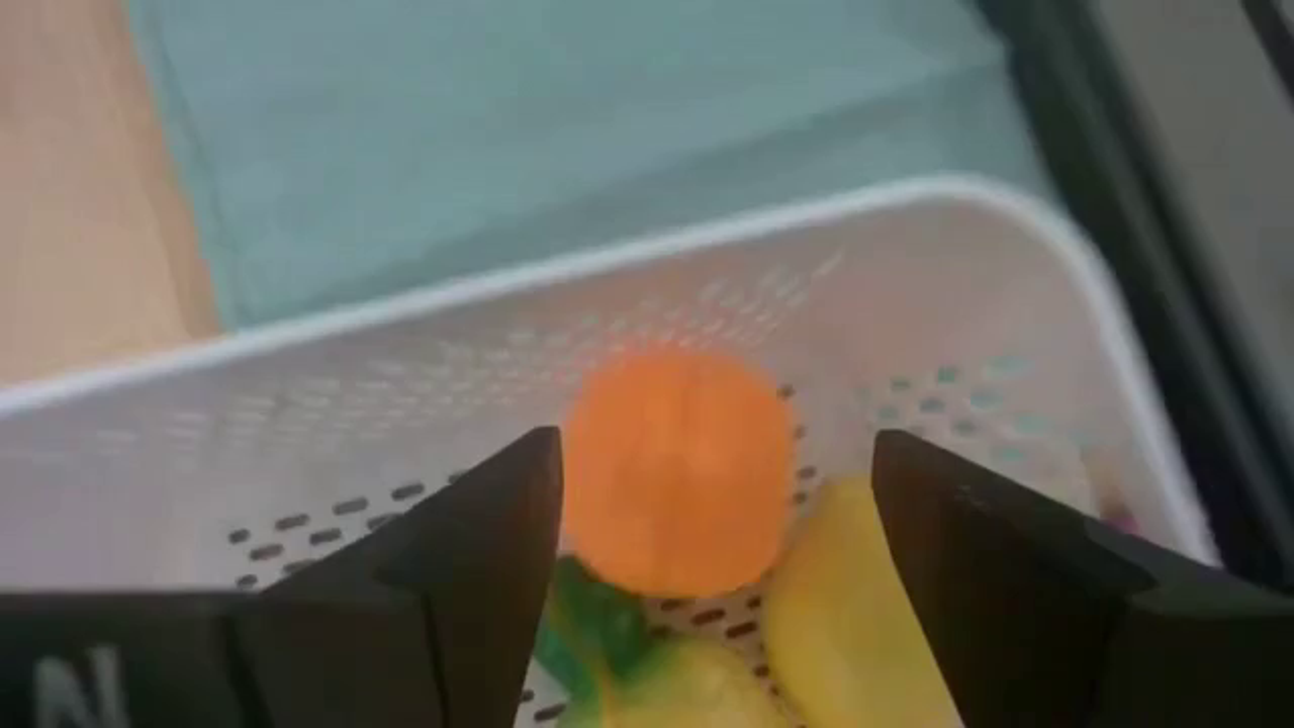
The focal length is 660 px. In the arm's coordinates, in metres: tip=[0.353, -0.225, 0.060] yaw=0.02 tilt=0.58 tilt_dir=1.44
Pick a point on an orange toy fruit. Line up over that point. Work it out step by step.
Orange toy fruit: pixel (676, 437)
Spot straight below the gripper: (688, 475)
Error right in the image ≈ -0.002 m
Error up in the image ≈ 0.007 m
Image right, in the arm's axes = (cos(yaw), sin(yaw)) = (cos(0.02), sin(0.02)) = (1.000, 0.020)
Image up, in the arm's axes = (-sin(yaw), cos(yaw)) = (-0.020, 1.000)
Move = error right · image right + error up · image up = -0.002 · (1.000, 0.020) + 0.007 · (-0.020, 1.000) = (-0.002, 0.007) m
New position = tip + move = (0.353, -0.225) + (-0.002, 0.007) = (0.351, -0.218) m
Distance to move = √((-0.002)² + 0.007²) = 0.007 m
Lined up before moving (within 0.02 m)? 0.007 < 0.02, so yes
